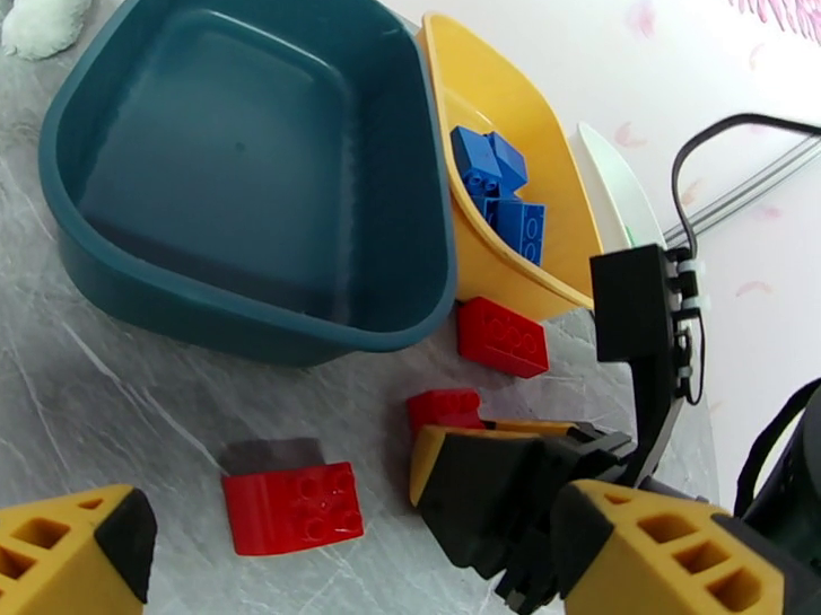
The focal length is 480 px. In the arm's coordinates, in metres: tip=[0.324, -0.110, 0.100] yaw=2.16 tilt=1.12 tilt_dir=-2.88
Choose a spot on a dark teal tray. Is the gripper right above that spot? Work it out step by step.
Dark teal tray: pixel (242, 163)
Spot straight below the gripper: (219, 516)
Gap right in the picture ≈ -0.013 m, ignoring height (the point only appears right of the landing spot because of the viewpoint)
Gap up in the picture ≈ 0.166 m
Picture right, in the arm's axes = (cos(yaw), sin(yaw)) = (cos(2.16), sin(2.16)) = (-0.556, 0.831)
Picture up, in the arm's axes = (-sin(yaw), cos(yaw)) = (-0.831, -0.556)
Move = gap right × picture right + gap up × picture up = -0.013 × (-0.556, 0.831) + 0.166 × (-0.831, -0.556) = (-0.131, -0.103) m
New position = tip + move = (0.324, -0.110) + (-0.131, -0.103) = (0.193, -0.213) m
Distance to move = √((-0.131)² + (-0.103)²) = 0.167 m
Lined up (within 0.02 m)? 0.167 ≥ 0.02, so no
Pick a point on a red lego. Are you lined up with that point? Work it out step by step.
Red lego: pixel (289, 511)
Spot straight below the gripper: (219, 516)
Gap right in the picture ≈ 0.020 m
Gap up in the picture ≈ 0.005 m
Picture right, in the arm's axes = (cos(yaw), sin(yaw)) = (cos(2.16), sin(2.16)) = (-0.556, 0.831)
Picture up, in the arm's axes = (-sin(yaw), cos(yaw)) = (-0.831, -0.556)
Move = gap right × picture right + gap up × picture up = 0.020 × (-0.556, 0.831) + 0.005 × (-0.831, -0.556) = (-0.015, 0.014) m
New position = tip + move = (0.324, -0.110) + (-0.015, 0.014) = (0.309, -0.096) m
Distance to move = √((-0.015)² + 0.014²) = 0.021 m
Lined up (within 0.02 m)? 0.021 ≥ 0.02, so no
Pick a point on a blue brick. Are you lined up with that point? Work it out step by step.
Blue brick: pixel (512, 166)
Spot straight below the gripper: (219, 516)
Gap right in the picture ≈ 0.179 m
Gap up in the picture ≈ 0.247 m
Picture right, in the arm's axes = (cos(yaw), sin(yaw)) = (cos(2.16), sin(2.16)) = (-0.556, 0.831)
Picture up, in the arm's axes = (-sin(yaw), cos(yaw)) = (-0.831, -0.556)
Move = gap right × picture right + gap up × picture up = 0.179 × (-0.556, 0.831) + 0.247 × (-0.831, -0.556) = (-0.305, 0.011) m
New position = tip + move = (0.324, -0.110) + (-0.305, 0.011) = (0.019, -0.099) m
Distance to move = √((-0.305)² + 0.011²) = 0.305 m
Lined up (within 0.02 m)? 0.305 ≥ 0.02, so no
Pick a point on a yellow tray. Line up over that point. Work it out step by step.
Yellow tray: pixel (483, 94)
Spot straight below the gripper: (219, 516)
Gap right in the picture ≈ 0.176 m
Gap up in the picture ≈ 0.343 m
Picture right, in the arm's axes = (cos(yaw), sin(yaw)) = (cos(2.16), sin(2.16)) = (-0.556, 0.831)
Picture up, in the arm's axes = (-sin(yaw), cos(yaw)) = (-0.831, -0.556)
Move = gap right × picture right + gap up × picture up = 0.176 × (-0.556, 0.831) + 0.343 × (-0.831, -0.556) = (-0.383, -0.044) m
New position = tip + move = (0.324, -0.110) + (-0.383, -0.044) = (-0.059, -0.154) m
Distance to move = √((-0.383)² + (-0.044)²) = 0.386 m
Lined up to begin with (within 0.02 m)? 0.386 ≥ 0.02, so no
